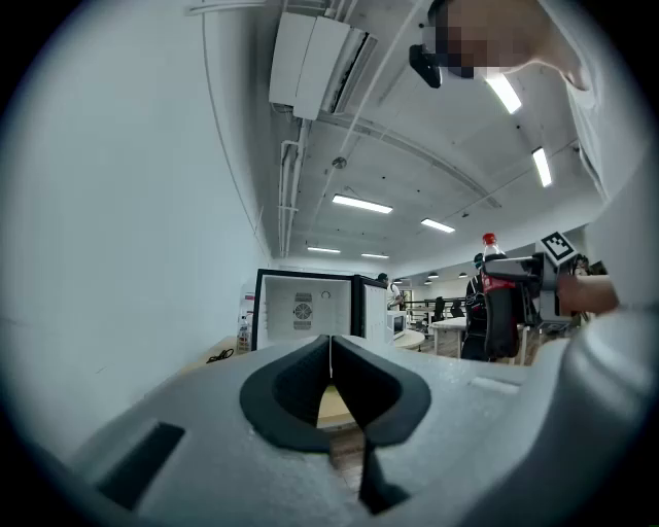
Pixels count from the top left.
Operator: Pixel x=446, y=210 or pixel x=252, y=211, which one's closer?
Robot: Pixel x=252, y=211, it seems.
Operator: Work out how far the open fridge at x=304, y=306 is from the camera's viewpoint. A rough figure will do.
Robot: It's roughly 0.8 meters from the lens.
